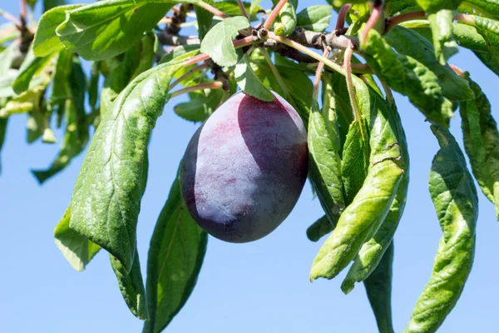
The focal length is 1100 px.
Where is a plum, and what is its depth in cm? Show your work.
Location: (244, 168)
Edges: (214, 236), (276, 95)
Apparent size = √((276 - 214)² + (236 - 95)²) = 154 px
Real size ≈ 5.0 cm
Depth = focal length × real size / apparent size = 1100 × 5.0 / 154 = 35.7 cm
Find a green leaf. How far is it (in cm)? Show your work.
Location: (120, 166)
Edges: (96, 243), (146, 72)
Apparent size = √((146 - 96)² + (243 - 72)²) = 178 px
Real size ≈ 5.6 cm
Depth = focal length × real size / apparent size = 1100 × 5.6 / 178 = 34.6 cm
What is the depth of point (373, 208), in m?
0.324
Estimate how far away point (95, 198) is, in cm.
34.3
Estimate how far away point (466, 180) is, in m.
0.344
